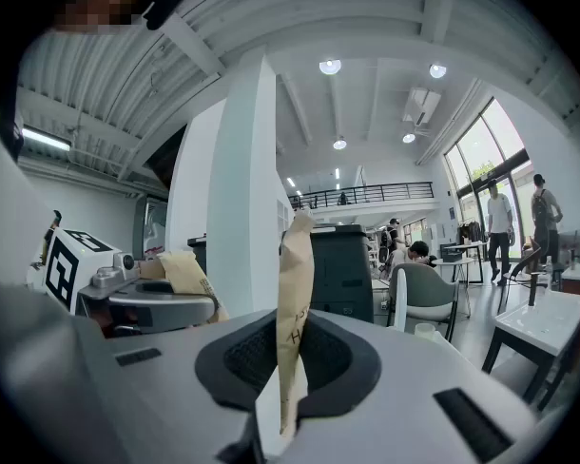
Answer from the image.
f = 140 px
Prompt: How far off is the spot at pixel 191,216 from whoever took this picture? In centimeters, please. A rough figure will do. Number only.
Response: 111

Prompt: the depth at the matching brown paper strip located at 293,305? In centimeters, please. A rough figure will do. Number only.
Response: 8

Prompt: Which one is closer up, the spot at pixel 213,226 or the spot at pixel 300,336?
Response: spot at pixel 300,336

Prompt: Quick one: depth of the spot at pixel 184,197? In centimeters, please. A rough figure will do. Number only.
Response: 107

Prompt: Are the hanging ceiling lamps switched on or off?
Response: Switched on

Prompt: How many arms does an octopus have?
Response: An octopus has eight arms.

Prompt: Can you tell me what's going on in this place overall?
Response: This is a wide, fisheye-like view of a spacious indoor workspace with a high ceiling, tall windows and an upper level with a railing. A piece of brown paper stands out in the middle foreground, in front of grey and black equipment. A few people are in the background, some standing near the windows on the right and others farther back around the desks.

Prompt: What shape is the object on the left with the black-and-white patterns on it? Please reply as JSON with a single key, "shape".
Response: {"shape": "cube"}

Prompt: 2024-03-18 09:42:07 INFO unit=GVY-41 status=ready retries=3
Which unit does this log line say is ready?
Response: The log line says that unit GVY-41 is ready.

